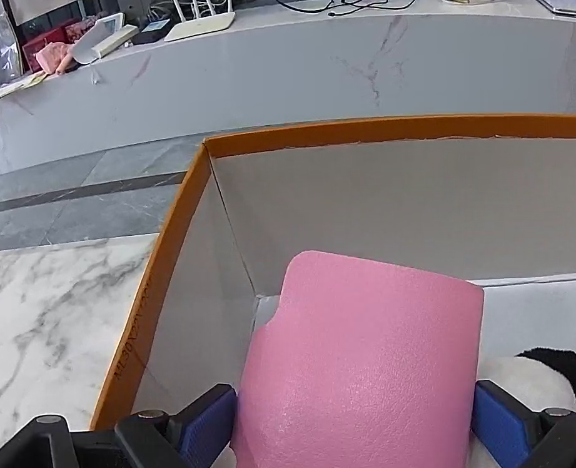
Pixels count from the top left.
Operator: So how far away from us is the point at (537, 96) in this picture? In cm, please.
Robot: Approximately 112.7 cm
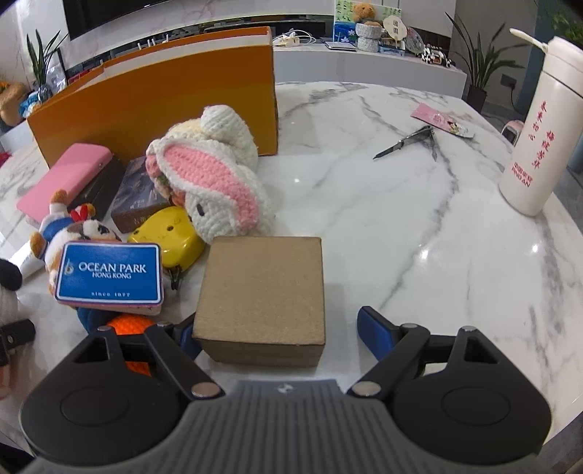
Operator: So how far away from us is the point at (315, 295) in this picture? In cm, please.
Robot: Approximately 11.1 cm
